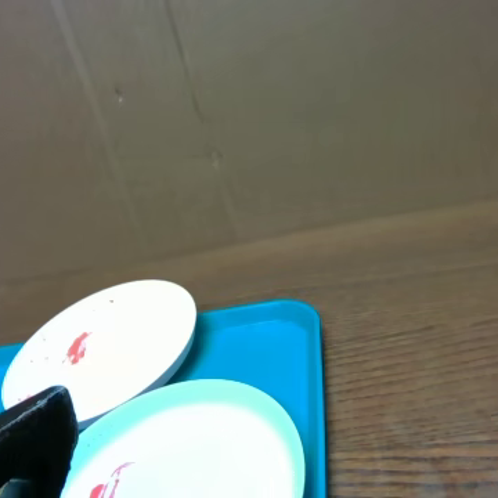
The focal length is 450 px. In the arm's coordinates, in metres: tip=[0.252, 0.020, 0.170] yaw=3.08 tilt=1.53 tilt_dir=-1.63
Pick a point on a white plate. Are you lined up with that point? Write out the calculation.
White plate: pixel (105, 343)
Going straight down, the gripper lands: below the image
Offset right in the image ≈ -0.232 m
Offset up in the image ≈ 0.295 m
Image right, in the arm's axes = (cos(yaw), sin(yaw)) = (cos(3.08), sin(3.08)) = (-0.998, 0.062)
Image up, in the arm's axes = (-sin(yaw), cos(yaw)) = (-0.062, -0.998)
Move = offset right * image right + offset up * image up = -0.232 * (-0.998, 0.062) + 0.295 * (-0.062, -0.998) = (0.213, -0.309) m
Goal = tip + move = (0.252, 0.020) + (0.213, -0.309) = (0.465, -0.289) m
Distance to move = sqrt(0.213^2 + (-0.309)^2) = 0.375 m
Lined up (within 0.02 m)? 0.375 >= 0.02, so no
